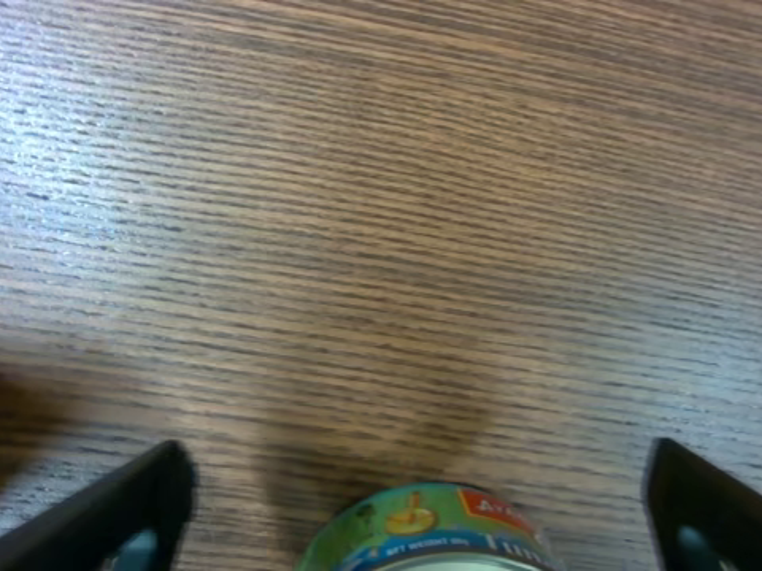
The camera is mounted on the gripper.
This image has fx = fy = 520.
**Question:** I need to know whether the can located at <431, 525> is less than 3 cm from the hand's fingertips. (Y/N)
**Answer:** Y

